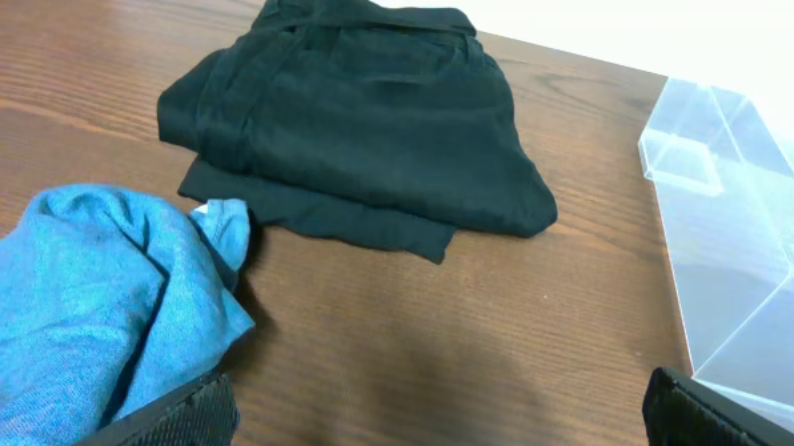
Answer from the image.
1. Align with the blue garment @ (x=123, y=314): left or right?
left
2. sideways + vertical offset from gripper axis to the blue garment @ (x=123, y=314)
left 117 mm and down 26 mm
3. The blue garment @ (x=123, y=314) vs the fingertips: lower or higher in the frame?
higher
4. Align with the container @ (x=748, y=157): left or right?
right
